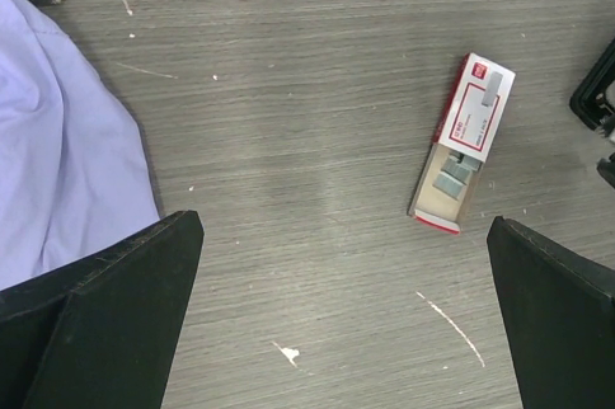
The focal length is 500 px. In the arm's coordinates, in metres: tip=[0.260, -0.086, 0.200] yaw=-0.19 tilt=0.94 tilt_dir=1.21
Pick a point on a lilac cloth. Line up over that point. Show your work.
Lilac cloth: at (47, 183)
Where the gripper would land: (281, 203)
Offset right in the image ≈ -0.132 m
Offset up in the image ≈ 0.011 m
Image right, in the arm's axes = (cos(yaw), sin(yaw)) = (cos(-0.19), sin(-0.19)) = (0.982, -0.189)
Image up, in the arm's axes = (-sin(yaw), cos(yaw)) = (0.189, 0.982)
Move = offset right * image right + offset up * image up = -0.132 * (0.982, -0.189) + 0.011 * (0.189, 0.982) = (-0.128, 0.036) m
Goal = tip + move = (0.260, -0.086) + (-0.128, 0.036) = (0.132, -0.050) m
Distance to move = sqrt((-0.128)^2 + 0.036^2) = 0.133 m
Lined up before moving (within 0.02 m)? 0.133 >= 0.02, so no
